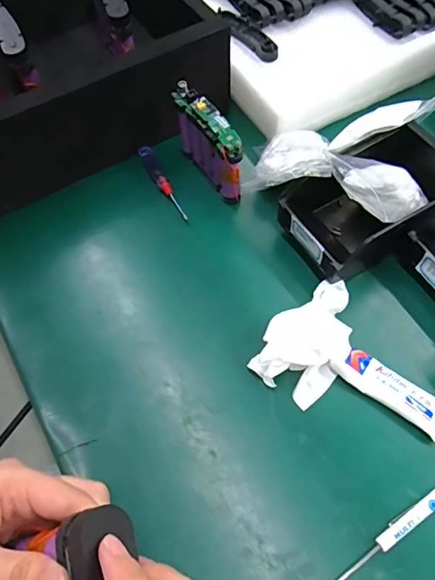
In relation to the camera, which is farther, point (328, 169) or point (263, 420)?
point (328, 169)

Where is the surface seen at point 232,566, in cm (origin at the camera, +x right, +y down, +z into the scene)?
(1.2, 21.5, 36.0)

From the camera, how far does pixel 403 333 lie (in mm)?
464

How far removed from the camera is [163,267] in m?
0.504

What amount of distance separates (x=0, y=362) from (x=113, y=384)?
1024 millimetres

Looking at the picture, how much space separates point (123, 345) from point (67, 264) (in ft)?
0.440

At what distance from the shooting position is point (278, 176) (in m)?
0.487

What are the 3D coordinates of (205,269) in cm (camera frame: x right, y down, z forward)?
(-1.3, -2.3, 50.8)

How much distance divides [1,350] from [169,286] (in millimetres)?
1003

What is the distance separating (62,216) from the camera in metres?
0.558

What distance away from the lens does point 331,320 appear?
44.2 centimetres

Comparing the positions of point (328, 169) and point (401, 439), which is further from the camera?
point (328, 169)

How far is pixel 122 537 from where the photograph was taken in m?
0.202

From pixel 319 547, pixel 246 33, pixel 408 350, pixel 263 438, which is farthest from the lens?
pixel 246 33

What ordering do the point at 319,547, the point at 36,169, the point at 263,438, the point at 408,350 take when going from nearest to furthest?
the point at 319,547 → the point at 263,438 → the point at 408,350 → the point at 36,169

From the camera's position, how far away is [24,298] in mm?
501

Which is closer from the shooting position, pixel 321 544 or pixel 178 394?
pixel 321 544

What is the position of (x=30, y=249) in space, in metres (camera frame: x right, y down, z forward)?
(-0.221, -0.047, 0.544)

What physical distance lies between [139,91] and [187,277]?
0.747ft

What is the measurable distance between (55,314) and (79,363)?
67 millimetres

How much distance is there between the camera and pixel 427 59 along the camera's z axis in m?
0.589

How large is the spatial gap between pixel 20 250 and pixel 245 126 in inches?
12.81

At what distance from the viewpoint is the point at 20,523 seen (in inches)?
10.00
